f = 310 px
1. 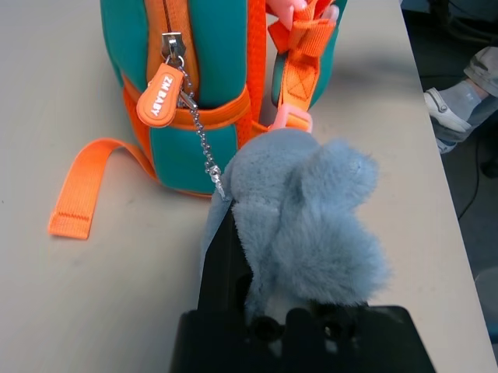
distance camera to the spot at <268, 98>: 32.0 cm
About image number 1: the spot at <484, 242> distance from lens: 119.9 cm
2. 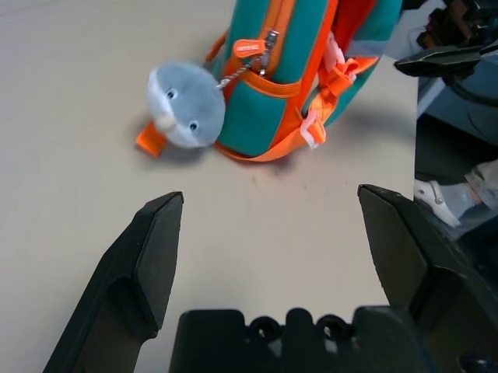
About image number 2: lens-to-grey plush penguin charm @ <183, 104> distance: 26.9 cm
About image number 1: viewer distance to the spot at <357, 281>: 6.6 cm
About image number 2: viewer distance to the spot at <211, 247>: 26.7 cm
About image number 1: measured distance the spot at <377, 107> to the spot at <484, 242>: 121.2 cm
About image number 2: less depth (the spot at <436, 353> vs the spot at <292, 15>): the spot at <436, 353>
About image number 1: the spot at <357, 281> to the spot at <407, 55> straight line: 41.6 cm
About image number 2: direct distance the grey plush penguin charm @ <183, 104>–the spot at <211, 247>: 12.7 cm
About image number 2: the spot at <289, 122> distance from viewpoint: 31.1 cm
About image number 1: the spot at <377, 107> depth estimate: 32.6 cm
